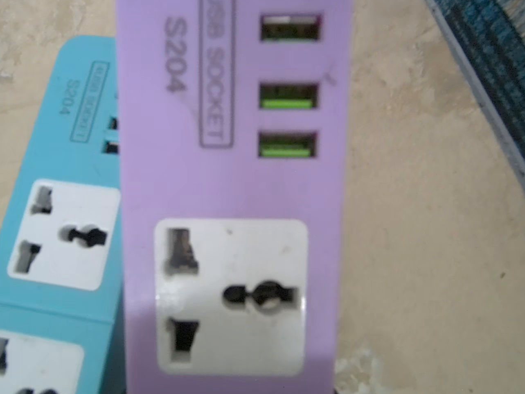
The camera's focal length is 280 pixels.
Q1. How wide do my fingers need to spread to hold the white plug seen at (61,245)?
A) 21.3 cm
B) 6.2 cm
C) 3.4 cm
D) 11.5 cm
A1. C)

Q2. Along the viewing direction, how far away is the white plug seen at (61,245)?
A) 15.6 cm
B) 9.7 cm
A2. B)

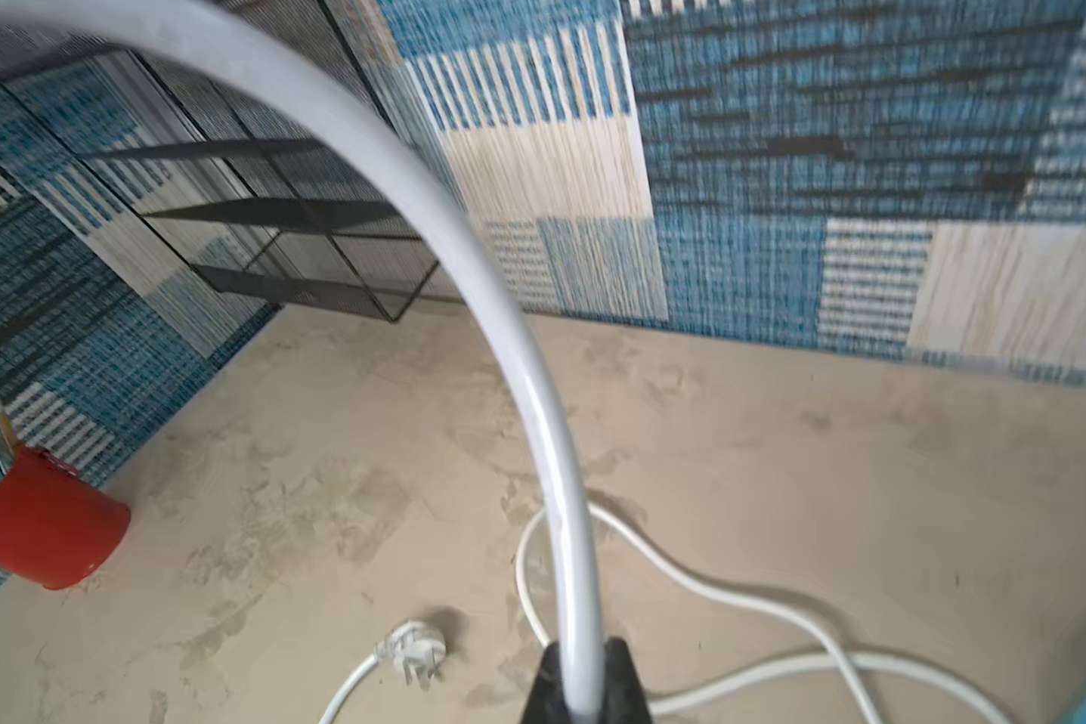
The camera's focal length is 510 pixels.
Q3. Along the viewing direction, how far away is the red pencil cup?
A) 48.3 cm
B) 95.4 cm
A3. A)

